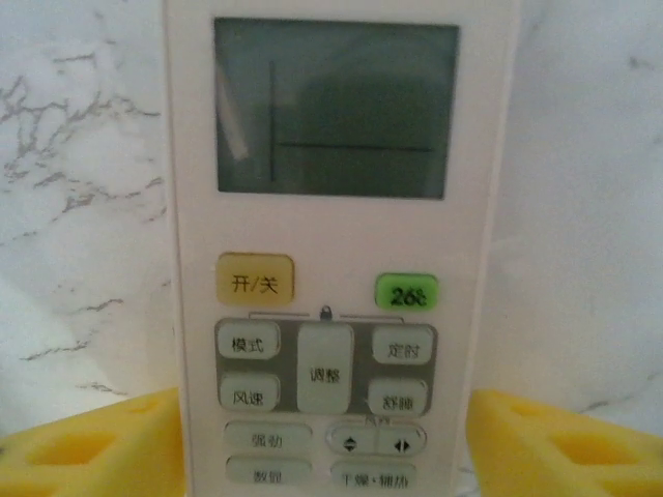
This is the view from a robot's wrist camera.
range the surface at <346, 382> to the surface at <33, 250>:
73 millimeters.
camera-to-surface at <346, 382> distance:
74 millimeters.
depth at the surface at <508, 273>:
87 millimeters.
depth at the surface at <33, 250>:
88 millimeters.
